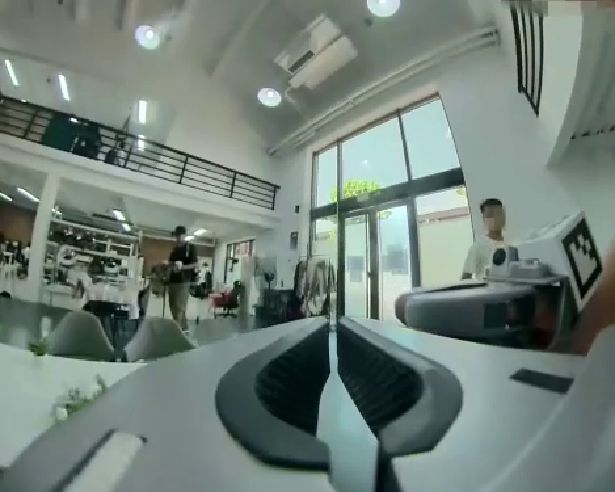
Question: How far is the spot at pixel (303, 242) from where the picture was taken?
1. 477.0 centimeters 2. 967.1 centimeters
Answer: 1

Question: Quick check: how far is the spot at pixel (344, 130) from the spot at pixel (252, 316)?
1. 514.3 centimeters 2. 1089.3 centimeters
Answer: 1

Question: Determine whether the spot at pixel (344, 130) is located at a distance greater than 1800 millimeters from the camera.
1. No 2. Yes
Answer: 2

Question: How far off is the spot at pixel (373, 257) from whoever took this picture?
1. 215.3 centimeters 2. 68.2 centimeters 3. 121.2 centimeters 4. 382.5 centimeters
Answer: 4

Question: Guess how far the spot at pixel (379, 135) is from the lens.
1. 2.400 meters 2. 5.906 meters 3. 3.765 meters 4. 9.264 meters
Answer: 3

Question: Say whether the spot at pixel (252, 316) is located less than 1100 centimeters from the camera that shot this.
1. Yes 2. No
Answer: 1

